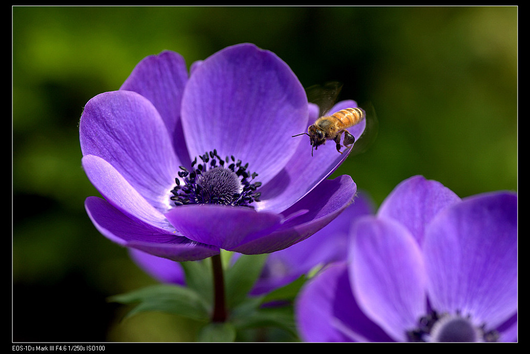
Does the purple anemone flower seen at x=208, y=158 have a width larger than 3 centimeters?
Yes

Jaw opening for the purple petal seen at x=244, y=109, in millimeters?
29 millimeters

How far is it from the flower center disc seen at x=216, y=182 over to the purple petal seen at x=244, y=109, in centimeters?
1.8 centimeters

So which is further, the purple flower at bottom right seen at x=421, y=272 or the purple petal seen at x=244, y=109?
The purple petal

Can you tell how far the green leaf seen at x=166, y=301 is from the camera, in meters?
0.169 meters

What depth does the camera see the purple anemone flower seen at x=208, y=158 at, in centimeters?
17.9 centimeters

